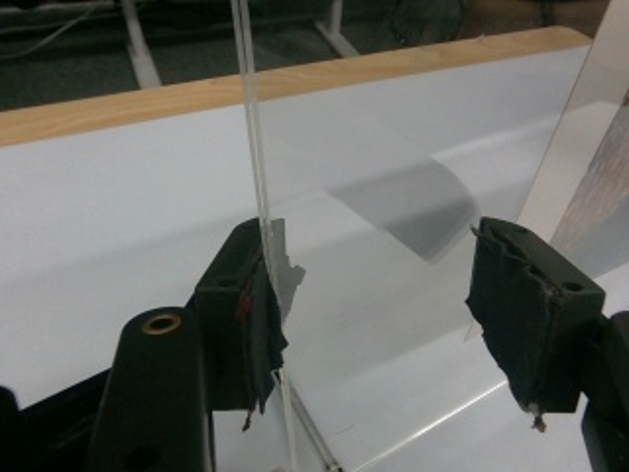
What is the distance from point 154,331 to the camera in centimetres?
6.9

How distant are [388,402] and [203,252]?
0.126m

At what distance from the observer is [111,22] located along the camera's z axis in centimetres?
174.9

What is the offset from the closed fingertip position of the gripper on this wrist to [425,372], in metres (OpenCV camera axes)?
(0.036, 0.059, 0.089)

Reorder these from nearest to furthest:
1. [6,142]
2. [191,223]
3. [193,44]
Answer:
1. [191,223]
2. [6,142]
3. [193,44]

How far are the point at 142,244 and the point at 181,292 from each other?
0.041m

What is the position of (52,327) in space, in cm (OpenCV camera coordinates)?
(-12.3, 4.3, 20.6)

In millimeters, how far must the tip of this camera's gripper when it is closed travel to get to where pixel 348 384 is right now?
103

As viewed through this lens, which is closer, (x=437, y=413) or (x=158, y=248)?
(x=437, y=413)

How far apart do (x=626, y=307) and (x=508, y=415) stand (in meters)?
0.110

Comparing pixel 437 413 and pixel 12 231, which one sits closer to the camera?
pixel 437 413

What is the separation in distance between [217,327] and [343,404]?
13.1 centimetres

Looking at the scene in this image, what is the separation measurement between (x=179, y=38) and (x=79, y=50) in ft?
1.184

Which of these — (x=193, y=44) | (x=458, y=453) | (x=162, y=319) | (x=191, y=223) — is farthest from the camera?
(x=193, y=44)

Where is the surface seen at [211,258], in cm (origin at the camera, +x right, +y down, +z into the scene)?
(-5.6, 1.2, 23.8)

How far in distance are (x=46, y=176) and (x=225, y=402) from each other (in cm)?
25.3

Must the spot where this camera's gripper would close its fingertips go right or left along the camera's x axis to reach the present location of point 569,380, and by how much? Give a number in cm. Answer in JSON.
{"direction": "right", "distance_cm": 2.9}

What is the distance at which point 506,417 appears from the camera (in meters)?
0.189

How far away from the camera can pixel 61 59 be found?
154.5 centimetres

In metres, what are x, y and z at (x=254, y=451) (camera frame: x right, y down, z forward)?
(-0.024, 0.088, 0.175)

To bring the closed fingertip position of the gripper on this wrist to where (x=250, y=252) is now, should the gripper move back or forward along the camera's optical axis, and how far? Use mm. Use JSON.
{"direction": "back", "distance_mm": 24}

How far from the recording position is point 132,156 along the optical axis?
0.289 metres

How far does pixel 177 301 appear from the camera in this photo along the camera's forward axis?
0.219 meters

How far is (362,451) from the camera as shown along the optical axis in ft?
0.580

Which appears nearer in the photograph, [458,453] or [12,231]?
[458,453]

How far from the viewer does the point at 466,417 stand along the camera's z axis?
0.188 metres

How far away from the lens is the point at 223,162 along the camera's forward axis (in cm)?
29.2
